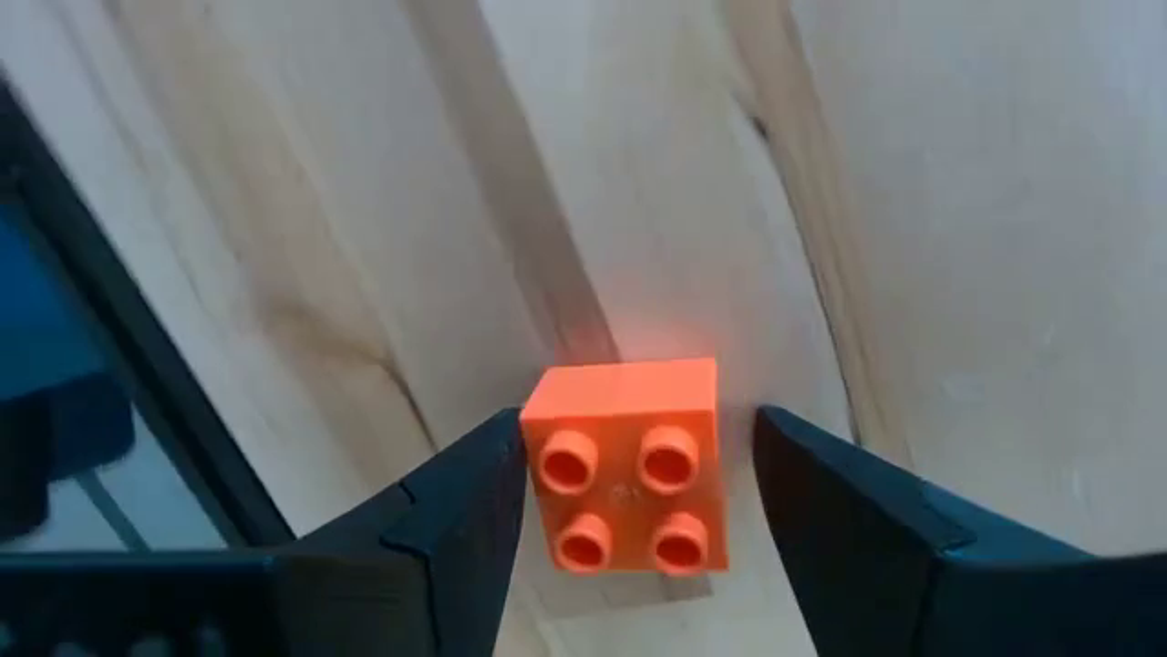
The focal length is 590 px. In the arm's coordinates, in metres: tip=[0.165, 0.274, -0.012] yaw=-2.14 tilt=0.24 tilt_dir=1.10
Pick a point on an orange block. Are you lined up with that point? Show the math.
Orange block: pixel (617, 420)
Where the gripper would land: (653, 431)
Error right in the image ~ -0.003 m
Error up in the image ~ 0.011 m
Image right, in the arm's axes = (cos(yaw), sin(yaw)) = (cos(-2.14), sin(-2.14)) = (-0.539, -0.842)
Image up, in the arm's axes = (-sin(yaw), cos(yaw)) = (0.842, -0.539)
Move = error right * image right + error up * image up = -0.003 * (-0.539, -0.842) + 0.011 * (0.842, -0.539) = (0.011, -0.003) m
Target = tip + move = (0.165, 0.274) + (0.011, -0.003) = (0.176, 0.271) m
Length of the move = sqrt(0.011**2 + (-0.003)**2) = 0.011 m
Lined up (within 0.02 m)? 0.011 < 0.02, so yes
